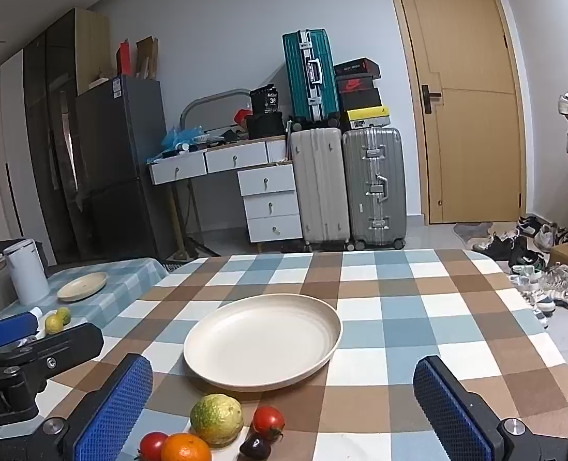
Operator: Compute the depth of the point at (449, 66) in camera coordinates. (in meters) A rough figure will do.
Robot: Estimated at 1.94 m.
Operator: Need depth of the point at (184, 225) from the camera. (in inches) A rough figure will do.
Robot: Somewhere near 96 in.
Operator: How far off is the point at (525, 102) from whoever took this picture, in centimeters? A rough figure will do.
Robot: Roughly 185 cm from the viewpoint.
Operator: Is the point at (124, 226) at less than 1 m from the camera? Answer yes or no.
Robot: No.
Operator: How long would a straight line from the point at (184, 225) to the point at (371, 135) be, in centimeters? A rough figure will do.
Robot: 156 cm or so.
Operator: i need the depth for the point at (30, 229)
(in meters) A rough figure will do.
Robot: Roughly 2.47 m.
